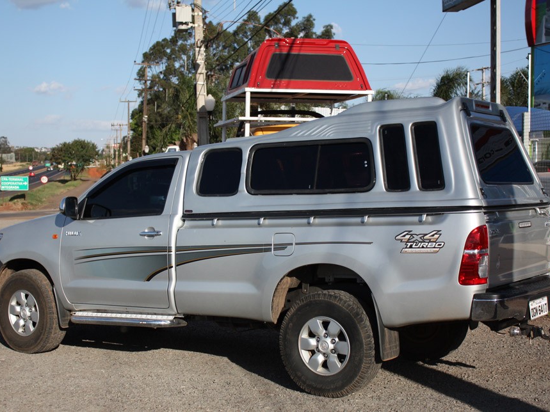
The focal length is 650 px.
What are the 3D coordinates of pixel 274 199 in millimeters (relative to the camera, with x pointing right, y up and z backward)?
(-6, 53, -5677)

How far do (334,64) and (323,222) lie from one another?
6334mm

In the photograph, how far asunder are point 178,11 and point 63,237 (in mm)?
17754

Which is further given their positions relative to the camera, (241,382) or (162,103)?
(162,103)

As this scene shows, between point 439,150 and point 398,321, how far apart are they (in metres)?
1.37

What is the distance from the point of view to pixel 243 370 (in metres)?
6.31

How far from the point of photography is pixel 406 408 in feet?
16.9

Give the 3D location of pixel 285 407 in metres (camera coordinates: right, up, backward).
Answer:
(0.09, -1.61, -5.23)

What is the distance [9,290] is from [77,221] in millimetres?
1124

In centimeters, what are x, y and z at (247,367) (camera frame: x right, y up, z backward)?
(-27, -159, -641)

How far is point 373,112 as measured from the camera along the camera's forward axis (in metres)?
5.49

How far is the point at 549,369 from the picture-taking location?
20.2ft

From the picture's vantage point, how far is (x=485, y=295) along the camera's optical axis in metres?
4.80

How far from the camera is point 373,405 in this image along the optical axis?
17.1 ft

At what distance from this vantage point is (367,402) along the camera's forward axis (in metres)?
5.31

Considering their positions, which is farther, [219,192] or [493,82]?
[493,82]

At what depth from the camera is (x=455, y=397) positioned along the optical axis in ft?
17.8

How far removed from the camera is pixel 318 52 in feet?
36.2

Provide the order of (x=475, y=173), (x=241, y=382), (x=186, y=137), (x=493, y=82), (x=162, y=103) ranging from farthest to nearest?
(x=162, y=103) → (x=186, y=137) → (x=493, y=82) → (x=241, y=382) → (x=475, y=173)

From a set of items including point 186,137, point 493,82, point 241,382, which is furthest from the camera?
point 186,137

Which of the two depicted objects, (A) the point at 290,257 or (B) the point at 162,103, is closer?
(A) the point at 290,257

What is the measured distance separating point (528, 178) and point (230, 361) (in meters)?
3.36

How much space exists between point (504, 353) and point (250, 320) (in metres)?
2.76
